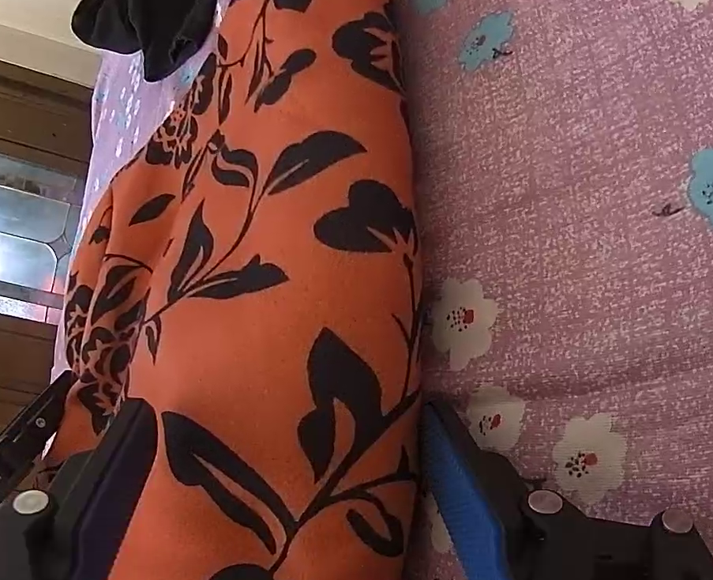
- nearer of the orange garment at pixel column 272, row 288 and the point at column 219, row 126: the orange garment at pixel column 272, row 288
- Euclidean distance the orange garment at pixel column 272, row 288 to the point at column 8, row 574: 9.1 cm
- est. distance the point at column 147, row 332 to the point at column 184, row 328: 2.8 cm
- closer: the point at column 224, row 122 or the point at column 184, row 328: the point at column 184, row 328
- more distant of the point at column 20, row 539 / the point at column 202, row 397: the point at column 202, row 397
